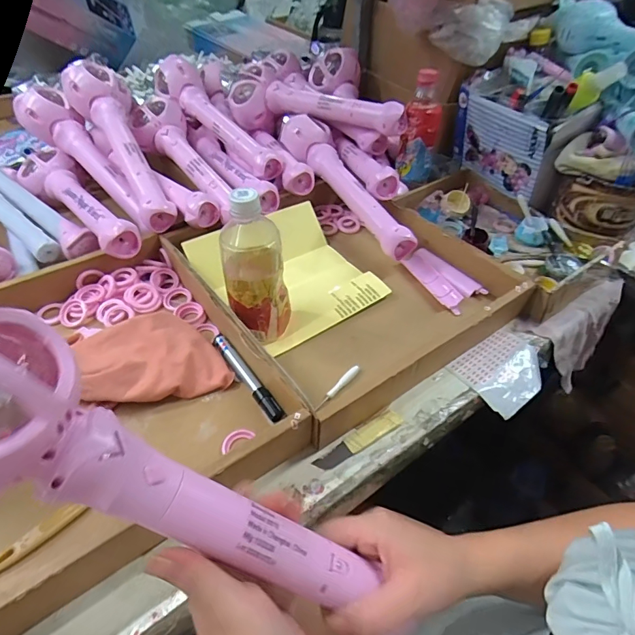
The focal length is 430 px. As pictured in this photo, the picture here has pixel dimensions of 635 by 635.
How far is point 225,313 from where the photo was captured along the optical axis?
1.631ft

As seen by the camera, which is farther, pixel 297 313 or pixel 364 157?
pixel 364 157

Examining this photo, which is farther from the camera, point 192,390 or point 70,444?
point 192,390

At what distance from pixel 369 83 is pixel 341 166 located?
297mm

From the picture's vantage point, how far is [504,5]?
640mm

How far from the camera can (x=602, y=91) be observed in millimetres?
609

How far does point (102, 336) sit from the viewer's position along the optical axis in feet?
1.609

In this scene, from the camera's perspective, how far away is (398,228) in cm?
58.9

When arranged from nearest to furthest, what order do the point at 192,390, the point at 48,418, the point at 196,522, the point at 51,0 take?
the point at 48,418 < the point at 196,522 < the point at 192,390 < the point at 51,0

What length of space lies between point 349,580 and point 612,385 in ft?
2.594

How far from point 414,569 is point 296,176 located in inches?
21.34

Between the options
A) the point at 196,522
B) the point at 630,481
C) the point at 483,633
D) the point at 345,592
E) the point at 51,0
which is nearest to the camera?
the point at 196,522

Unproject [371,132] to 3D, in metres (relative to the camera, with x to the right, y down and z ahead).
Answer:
(0.087, -0.298, 0.693)

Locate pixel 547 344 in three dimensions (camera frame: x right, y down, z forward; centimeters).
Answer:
(29.4, 3.5, 54.8)

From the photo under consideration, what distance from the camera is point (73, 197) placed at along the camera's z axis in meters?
0.624

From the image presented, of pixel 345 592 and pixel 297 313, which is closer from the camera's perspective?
pixel 345 592

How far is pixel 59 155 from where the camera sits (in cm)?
69.8

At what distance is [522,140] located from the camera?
0.654 meters

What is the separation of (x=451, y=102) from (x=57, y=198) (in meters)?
0.668

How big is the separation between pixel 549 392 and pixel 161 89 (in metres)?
0.957

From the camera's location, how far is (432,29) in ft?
2.205

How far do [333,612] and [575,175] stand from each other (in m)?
0.659

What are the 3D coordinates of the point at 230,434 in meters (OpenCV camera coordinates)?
(-0.088, 0.119, 0.435)
